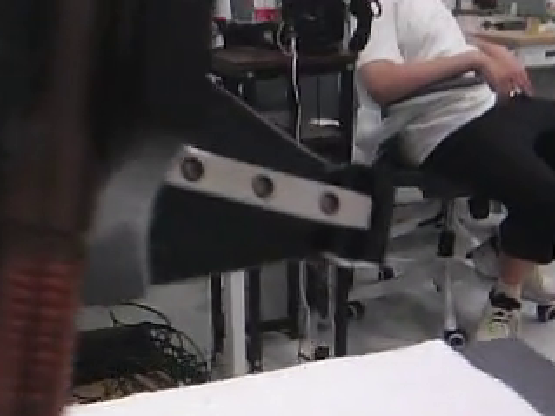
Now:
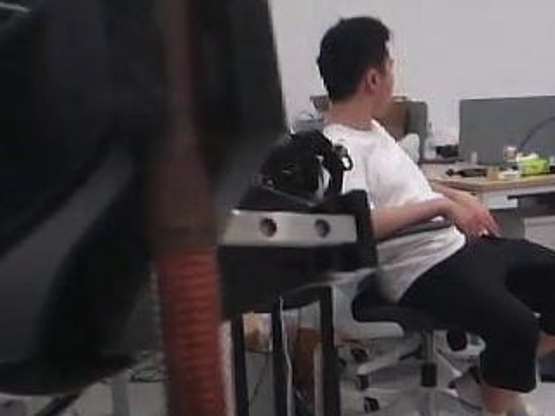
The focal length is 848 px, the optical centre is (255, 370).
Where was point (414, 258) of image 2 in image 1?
[441, 118]
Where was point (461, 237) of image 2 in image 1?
[493, 96]
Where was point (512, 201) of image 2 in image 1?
[550, 57]
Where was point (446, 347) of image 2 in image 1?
[467, 214]
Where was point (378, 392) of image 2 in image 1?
[393, 260]
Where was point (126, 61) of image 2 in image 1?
moved
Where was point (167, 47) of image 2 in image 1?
moved
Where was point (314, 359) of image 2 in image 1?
hidden
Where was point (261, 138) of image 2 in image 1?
moved
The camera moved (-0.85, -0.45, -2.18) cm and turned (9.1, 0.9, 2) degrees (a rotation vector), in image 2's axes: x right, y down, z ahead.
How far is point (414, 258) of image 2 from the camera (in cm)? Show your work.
Match in image 1: (441, 118)
Lens distortion: small
Without the rotation = (441, 118) rotated by (-9.1, -0.9, -2) degrees = (415, 254)
Disparity in y = 254 - 258 = -4 px, too small to triangulate
Estimated depth ≈ 232.5 cm
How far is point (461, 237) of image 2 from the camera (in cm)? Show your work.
Match in image 1: (493, 96)
Lens distortion: small
Without the rotation = (493, 96) rotated by (-9.1, -0.9, -2) degrees = (463, 232)
Disparity in y = 232 - 237 = -5 px, too small to triangulate
Estimated depth ≈ 235.4 cm
